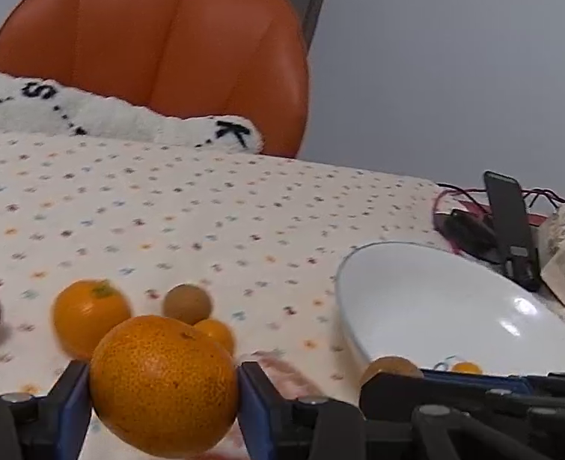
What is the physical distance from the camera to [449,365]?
0.343 m

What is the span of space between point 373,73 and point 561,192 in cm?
72.1

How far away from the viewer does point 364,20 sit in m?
1.616

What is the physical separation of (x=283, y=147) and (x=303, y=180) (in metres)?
0.227

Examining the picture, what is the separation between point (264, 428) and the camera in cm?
11.1

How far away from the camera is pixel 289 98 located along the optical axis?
0.769m

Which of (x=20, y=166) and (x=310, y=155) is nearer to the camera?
(x=20, y=166)

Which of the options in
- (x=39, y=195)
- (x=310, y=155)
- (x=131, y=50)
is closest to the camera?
(x=39, y=195)

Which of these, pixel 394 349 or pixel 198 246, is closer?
pixel 394 349

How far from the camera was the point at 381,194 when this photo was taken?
591mm

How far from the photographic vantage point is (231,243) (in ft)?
1.316

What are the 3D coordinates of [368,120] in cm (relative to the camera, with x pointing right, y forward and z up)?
(25.5, 158.9, 31.2)

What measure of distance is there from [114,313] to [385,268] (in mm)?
194

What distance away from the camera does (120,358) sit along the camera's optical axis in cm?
13.5

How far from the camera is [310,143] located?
184.7cm

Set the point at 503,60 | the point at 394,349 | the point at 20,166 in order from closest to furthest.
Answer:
the point at 394,349, the point at 20,166, the point at 503,60

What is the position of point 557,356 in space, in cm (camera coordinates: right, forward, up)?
(20.1, 35.9, -8.7)

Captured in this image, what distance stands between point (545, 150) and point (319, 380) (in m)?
0.975

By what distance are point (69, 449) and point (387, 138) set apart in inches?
58.37

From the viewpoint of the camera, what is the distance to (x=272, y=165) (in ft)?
1.870

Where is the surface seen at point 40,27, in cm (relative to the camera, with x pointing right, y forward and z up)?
(-34.6, 73.0, 30.5)

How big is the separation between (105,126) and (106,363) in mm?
638

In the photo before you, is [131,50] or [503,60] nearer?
[131,50]
